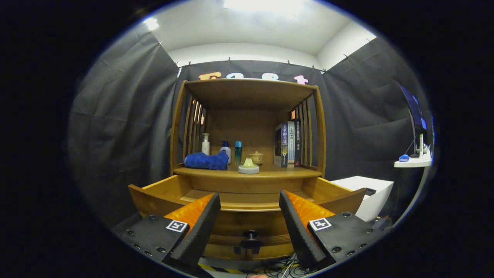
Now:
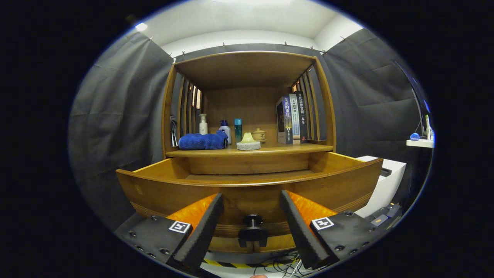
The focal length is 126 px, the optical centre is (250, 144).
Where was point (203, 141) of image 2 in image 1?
[208, 162]
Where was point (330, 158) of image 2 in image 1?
[319, 183]
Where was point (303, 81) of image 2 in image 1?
[302, 108]
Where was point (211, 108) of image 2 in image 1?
[214, 127]
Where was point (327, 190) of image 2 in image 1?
hidden
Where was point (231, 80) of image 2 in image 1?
[235, 103]
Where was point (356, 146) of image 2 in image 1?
[346, 167]
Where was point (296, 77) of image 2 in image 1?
[296, 104]
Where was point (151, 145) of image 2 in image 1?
[151, 154]
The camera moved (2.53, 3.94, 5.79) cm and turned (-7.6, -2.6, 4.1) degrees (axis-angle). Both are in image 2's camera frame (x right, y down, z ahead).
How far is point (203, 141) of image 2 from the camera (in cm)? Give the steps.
Same point in image 1: (208, 162)
Lens distortion: small
Corrected for the turn = (208, 162) rotated by (7.6, 2.6, -4.1) degrees = (215, 148)
Shift in x = 215 - 203 = 12 px
Pixels from centre = 215 - 250 = -35 px
Depth = (focal length * move right - pixels from centre * move ahead) / shift = (126 * 2.53 - (-35) * 5.79) / 12 = (318.78 - (-202.65)) / 12 = 521.43 / 12 = 43.5 cm
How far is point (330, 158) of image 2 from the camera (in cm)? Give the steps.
Same point in image 1: (319, 183)
Lens distortion: too large to triangulate
Estimated depth ≈ 34.7 cm
